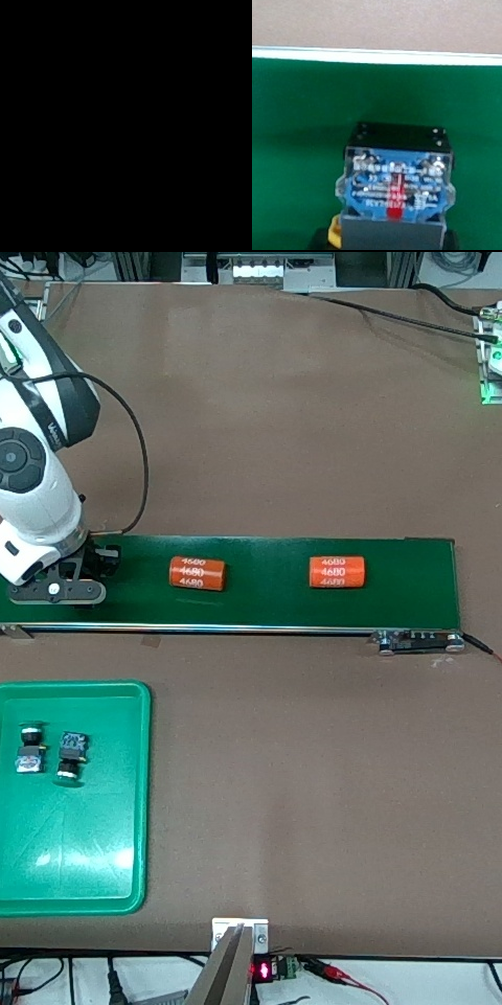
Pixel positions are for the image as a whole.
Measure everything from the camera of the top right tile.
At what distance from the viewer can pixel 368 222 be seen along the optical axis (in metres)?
0.136

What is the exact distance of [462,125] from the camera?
0.152m

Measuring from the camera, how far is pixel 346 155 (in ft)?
0.437

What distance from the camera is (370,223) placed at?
0.445 feet

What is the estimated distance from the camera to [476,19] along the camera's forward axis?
8.32 inches

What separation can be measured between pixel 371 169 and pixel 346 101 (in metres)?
0.030

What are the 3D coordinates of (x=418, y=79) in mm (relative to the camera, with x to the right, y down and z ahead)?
(15, -16, 149)

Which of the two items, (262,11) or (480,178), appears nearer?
(480,178)

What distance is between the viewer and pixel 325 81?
0.150 meters

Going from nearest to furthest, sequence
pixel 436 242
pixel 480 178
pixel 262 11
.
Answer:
pixel 436 242
pixel 480 178
pixel 262 11

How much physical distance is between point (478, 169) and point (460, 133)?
1.5 cm

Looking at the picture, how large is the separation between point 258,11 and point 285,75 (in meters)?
0.082

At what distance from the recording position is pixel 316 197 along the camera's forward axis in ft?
0.527

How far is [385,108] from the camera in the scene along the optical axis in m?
0.152

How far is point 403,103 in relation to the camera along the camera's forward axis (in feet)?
0.495

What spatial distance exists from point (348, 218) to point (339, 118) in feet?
0.118

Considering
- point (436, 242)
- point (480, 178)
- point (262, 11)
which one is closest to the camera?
point (436, 242)

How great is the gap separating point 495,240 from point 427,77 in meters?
0.067

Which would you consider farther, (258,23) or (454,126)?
(258,23)

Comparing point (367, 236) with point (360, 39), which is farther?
point (360, 39)

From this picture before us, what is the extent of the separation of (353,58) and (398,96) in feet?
0.069

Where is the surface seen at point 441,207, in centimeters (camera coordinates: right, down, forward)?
(2.0, 2.6, 13.4)

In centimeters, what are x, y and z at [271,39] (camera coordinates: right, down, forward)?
(-5.3, -4.4, 22.0)
